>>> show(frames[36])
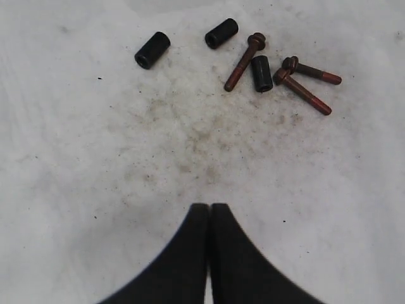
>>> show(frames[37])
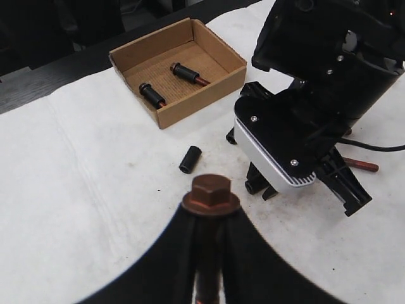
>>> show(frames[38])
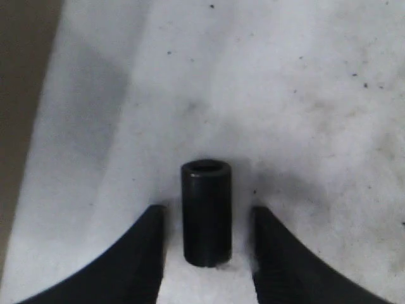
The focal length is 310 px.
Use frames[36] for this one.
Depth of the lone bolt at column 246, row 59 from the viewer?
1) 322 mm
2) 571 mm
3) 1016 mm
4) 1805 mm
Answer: 1
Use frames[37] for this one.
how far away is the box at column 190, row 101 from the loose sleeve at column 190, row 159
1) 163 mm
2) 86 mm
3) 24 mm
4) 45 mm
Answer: 2
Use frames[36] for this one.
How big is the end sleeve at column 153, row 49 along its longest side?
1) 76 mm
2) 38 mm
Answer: 2
